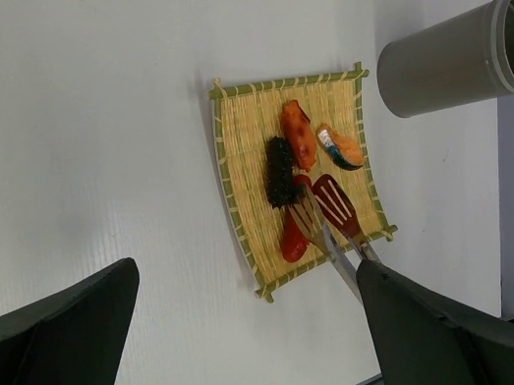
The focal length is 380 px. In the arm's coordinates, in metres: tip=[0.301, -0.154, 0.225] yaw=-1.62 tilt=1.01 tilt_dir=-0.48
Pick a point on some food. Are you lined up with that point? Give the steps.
Food: pixel (296, 123)
Where the gripper would land if lowered vertically: (113, 242)
Offset right in the image ≈ 0.178 m
Offset up in the image ≈ 0.125 m
Image right, in the arm's axes = (cos(yaw), sin(yaw)) = (cos(-1.62), sin(-1.62)) = (-0.049, -0.999)
Image up, in the arm's axes = (-sin(yaw), cos(yaw)) = (0.999, -0.049)
Move = offset right × image right + offset up × image up = 0.178 × (-0.049, -0.999) + 0.125 × (0.999, -0.049) = (0.116, -0.184) m
Goal = tip + move = (0.301, -0.154) + (0.116, -0.184) = (0.417, -0.338) m
Length of the move = √(0.116² + (-0.184)²) = 0.218 m
Lined up (within 0.02 m)? 0.218 ≥ 0.02, so no
